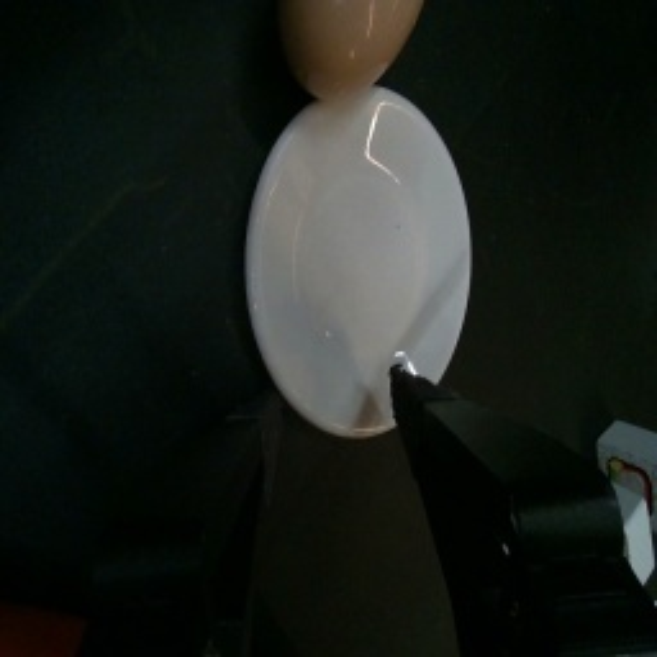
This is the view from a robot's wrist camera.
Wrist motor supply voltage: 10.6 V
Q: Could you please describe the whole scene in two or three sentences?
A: A shiny white oval dish lies on a dark surface, with a glossy tan rounded object at its far end. Dark gripper fingers reach in from the bottom of the view, one of them over the near edge of the dish. A white item with red and yellow markings is partly visible at the right edge, and there is a reddish patch in the bottom left corner.
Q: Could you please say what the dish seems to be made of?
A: It seems to be made of a smooth, glossy material such as ceramic or plastic.
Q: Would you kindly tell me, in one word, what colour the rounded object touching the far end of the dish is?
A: Tan
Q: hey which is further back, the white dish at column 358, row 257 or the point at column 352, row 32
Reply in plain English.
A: Ranking the white dish at column 358, row 257 and the point at column 352, row 32 by depth, the farther comes out as the white dish.
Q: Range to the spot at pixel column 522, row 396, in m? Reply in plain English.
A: In camera coordinates, the spot at pixel column 522, row 396 has a depth of 0.236 m.
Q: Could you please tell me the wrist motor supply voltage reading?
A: The wrist motor supply voltage reads 10.6 V.
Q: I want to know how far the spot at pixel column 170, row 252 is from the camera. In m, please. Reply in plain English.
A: The depth of the spot at pixel column 170, row 252 is 0.137 m.
